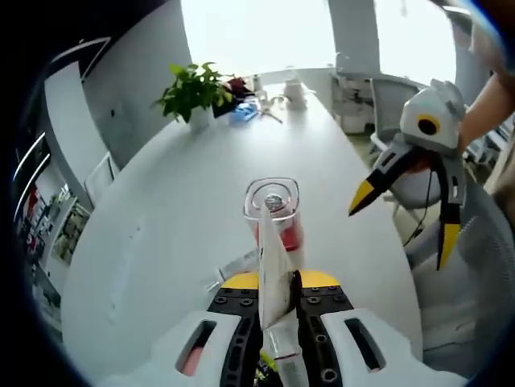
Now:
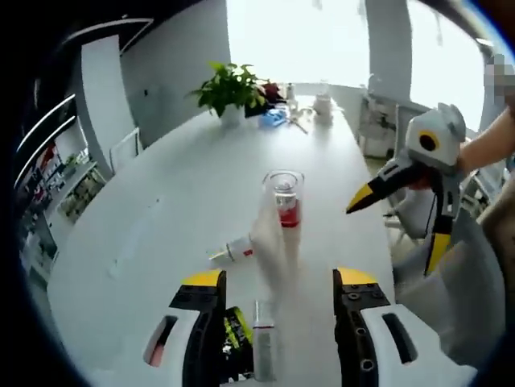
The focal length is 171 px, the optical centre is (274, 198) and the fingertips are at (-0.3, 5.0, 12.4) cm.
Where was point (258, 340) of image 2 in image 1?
[284, 371]
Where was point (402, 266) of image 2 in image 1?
[415, 252]
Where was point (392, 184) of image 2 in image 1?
[391, 174]
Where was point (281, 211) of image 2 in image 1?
[281, 234]
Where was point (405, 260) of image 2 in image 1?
[416, 246]
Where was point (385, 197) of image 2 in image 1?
[386, 189]
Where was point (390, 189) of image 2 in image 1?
[390, 180]
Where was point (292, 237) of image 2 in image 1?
[297, 259]
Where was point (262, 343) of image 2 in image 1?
[288, 372]
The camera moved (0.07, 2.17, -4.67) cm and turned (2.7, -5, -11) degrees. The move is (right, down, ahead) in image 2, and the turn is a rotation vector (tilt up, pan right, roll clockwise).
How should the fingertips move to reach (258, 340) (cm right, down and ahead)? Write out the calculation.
Same point in image 1: (284, 371)
Lens distortion: too large to triangulate
Depth ≈ 15.7 cm
Right of the camera ≈ -1.9 cm
Down from the camera ≈ 17.7 cm
From the fingertips = (right, down, depth) − fingertips = (-1.9, 17.7, 15.7) − (-0.3, 5.0, 12.4) = (-1.6, 12.7, 3.3) cm
Between the fingers? no
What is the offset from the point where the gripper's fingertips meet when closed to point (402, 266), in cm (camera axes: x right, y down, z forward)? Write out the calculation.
Same point in image 1: (415, 252)
Lens distortion: too large to triangulate
Depth ≈ 21.7 cm
Right of the camera ≈ 22.5 cm
Down from the camera ≈ 11.9 cm
From the fingertips = (right, down, depth) − fingertips = (22.5, 11.9, 21.7) − (-0.3, 5.0, 12.4) = (22.8, 6.9, 9.3) cm
Between the fingers? no
